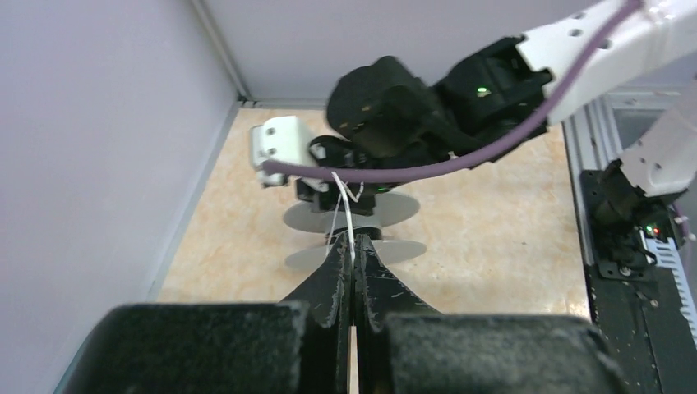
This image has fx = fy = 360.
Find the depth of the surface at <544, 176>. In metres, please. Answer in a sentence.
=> The estimated depth of the surface at <544, 176> from the camera is 0.646 meters.
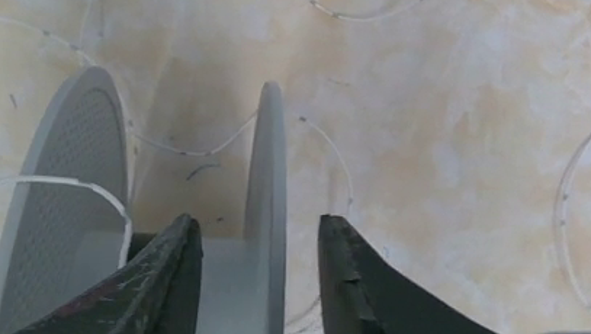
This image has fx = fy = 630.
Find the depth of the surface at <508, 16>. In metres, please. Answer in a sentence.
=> The estimated depth of the surface at <508, 16> from the camera is 0.348 meters.
